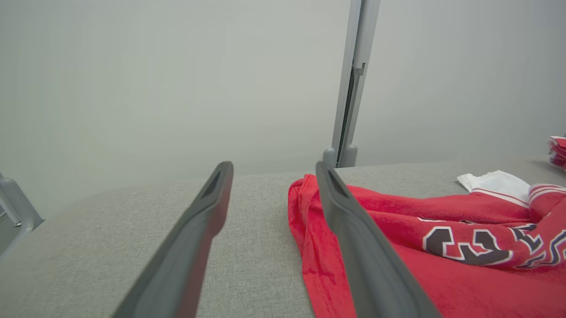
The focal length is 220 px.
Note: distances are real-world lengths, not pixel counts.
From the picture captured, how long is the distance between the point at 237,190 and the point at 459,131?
84.4 cm

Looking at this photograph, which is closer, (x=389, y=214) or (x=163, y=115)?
(x=389, y=214)

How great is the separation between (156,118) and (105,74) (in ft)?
0.497

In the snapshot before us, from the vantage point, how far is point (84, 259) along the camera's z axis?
0.239 metres

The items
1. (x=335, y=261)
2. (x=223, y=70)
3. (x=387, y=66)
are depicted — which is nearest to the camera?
(x=335, y=261)

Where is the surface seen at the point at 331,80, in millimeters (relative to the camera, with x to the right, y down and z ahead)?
(138, -226, 616)

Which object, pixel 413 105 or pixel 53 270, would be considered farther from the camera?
pixel 413 105

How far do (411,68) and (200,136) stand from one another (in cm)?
66.1

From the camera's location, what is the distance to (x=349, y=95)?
2.215 feet

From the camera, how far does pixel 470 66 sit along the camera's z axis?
25.69 inches

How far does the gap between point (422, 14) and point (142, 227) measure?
0.788 meters

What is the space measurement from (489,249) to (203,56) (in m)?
0.620

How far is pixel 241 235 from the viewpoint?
26.5 cm

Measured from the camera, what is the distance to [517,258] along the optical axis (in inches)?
7.83

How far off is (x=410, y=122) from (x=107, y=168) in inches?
38.67

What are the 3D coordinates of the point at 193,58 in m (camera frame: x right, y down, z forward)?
(-0.224, -0.251, 0.530)

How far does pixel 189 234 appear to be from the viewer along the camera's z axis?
2.63 inches

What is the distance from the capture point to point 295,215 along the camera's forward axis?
24.2 centimetres

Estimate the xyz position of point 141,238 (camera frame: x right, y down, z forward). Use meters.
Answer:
(-0.174, 0.098, 0.264)

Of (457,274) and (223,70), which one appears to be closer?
(457,274)

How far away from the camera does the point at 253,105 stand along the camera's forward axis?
616 millimetres

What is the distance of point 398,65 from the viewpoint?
0.626m

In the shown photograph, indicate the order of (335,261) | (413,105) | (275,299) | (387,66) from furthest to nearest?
(413,105)
(387,66)
(335,261)
(275,299)
